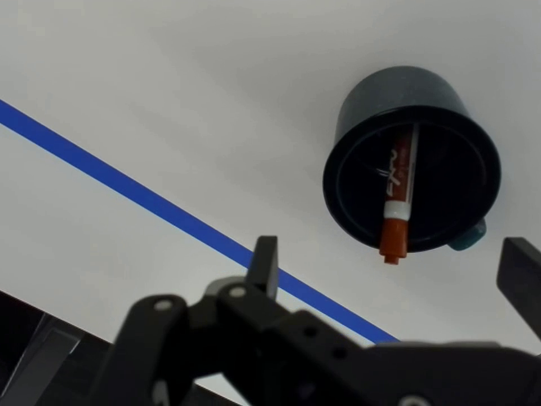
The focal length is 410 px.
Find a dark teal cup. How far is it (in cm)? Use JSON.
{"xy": [403, 87], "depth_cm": 24.8}
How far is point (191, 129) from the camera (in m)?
0.341
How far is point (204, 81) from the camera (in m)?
0.315
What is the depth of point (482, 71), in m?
0.287
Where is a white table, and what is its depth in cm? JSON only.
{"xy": [200, 130], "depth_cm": 34.0}
